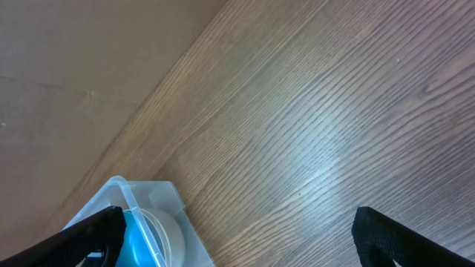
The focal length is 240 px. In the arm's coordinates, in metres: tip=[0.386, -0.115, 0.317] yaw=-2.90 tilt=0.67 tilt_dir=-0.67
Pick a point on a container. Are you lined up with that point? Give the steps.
Container: at (126, 192)
Where the gripper would land, going straight down: (324, 169)
Offset right in the picture ≈ -0.298 m
Offset up in the picture ≈ -0.042 m
Picture right, in the arm's axes = (cos(yaw), sin(yaw)) = (cos(-2.90), sin(-2.90)) = (-0.971, -0.239)
Picture up, in the arm's axes = (-sin(yaw), cos(yaw)) = (0.239, -0.971)
Move = offset right × picture right + offset up × picture up = -0.298 × (-0.971, -0.239) + (-0.042) × (0.239, -0.971) = (0.279, 0.112) m
New position = tip + move = (0.386, -0.115) + (0.279, 0.112) = (0.665, -0.003) m
Length of the move = √(0.279² + 0.112²) = 0.301 m
Lined up (within 0.02 m)? 0.301 ≥ 0.02, so no
